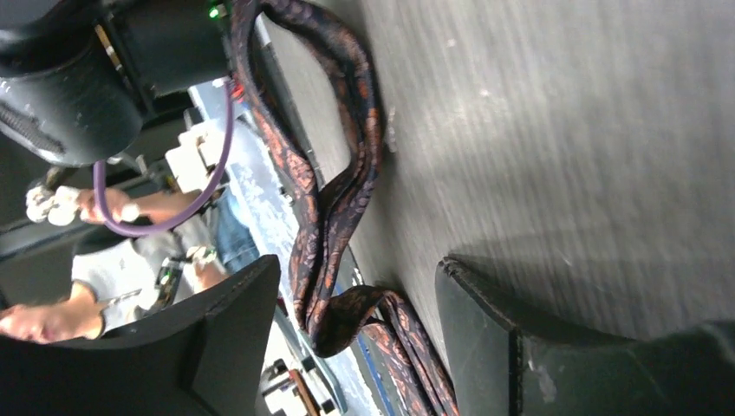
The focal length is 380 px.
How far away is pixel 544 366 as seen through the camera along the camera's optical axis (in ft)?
0.199

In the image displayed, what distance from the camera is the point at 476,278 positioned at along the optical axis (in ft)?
0.342

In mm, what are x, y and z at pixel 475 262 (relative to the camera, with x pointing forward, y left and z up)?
(130, -39, -17)

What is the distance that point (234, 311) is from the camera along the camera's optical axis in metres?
0.096

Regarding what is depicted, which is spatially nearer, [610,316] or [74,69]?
[610,316]

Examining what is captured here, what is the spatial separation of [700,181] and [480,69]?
5.1 centimetres

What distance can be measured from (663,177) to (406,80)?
0.077 meters

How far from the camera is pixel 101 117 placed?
209mm

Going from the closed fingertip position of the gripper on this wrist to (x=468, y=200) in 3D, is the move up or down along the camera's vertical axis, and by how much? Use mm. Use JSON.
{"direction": "up", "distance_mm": 22}

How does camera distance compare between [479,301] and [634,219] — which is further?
[479,301]

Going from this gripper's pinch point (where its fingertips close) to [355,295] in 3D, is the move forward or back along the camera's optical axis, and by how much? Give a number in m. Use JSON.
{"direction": "forward", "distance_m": 0.061}

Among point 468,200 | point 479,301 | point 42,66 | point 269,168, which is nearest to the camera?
point 479,301

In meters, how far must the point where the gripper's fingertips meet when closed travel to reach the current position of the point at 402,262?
0.044

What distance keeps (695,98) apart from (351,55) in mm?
103

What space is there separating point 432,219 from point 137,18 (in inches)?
8.00

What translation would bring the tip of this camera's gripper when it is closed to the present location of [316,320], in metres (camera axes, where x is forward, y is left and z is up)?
(0.035, 0.020, -0.035)

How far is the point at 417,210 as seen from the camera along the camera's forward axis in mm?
151

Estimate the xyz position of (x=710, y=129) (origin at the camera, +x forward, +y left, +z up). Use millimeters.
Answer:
(58, -54, 13)

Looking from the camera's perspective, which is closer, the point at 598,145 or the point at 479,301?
the point at 598,145

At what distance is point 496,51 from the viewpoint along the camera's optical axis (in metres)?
0.086

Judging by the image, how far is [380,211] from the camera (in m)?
0.184

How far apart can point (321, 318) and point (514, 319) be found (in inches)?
4.88

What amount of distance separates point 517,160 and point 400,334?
157mm

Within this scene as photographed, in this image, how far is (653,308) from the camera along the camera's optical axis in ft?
0.256

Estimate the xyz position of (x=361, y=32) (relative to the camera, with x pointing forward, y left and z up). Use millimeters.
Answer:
(131, 0, 63)

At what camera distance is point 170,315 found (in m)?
0.084

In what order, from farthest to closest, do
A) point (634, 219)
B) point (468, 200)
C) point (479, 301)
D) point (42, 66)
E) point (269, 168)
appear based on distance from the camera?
1. point (269, 168)
2. point (42, 66)
3. point (468, 200)
4. point (479, 301)
5. point (634, 219)
